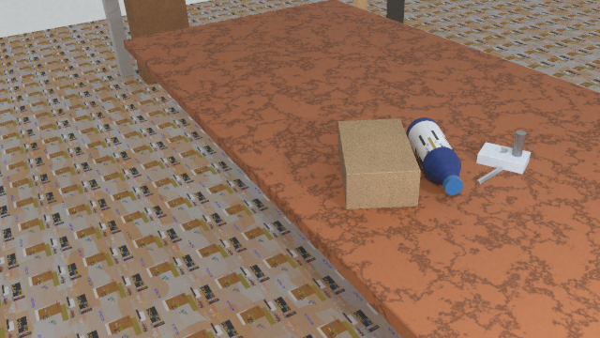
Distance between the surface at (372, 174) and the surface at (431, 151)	13.8 centimetres
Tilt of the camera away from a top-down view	59 degrees
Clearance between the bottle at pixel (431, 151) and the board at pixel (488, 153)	5.2 centimetres
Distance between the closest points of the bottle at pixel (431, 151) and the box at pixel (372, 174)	1.6 centimetres
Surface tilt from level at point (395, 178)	90 degrees
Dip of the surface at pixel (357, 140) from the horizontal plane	0 degrees
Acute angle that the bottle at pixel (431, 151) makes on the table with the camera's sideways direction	86 degrees
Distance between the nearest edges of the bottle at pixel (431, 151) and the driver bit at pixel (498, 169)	3.3 centimetres
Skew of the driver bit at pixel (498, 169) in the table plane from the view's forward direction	53 degrees
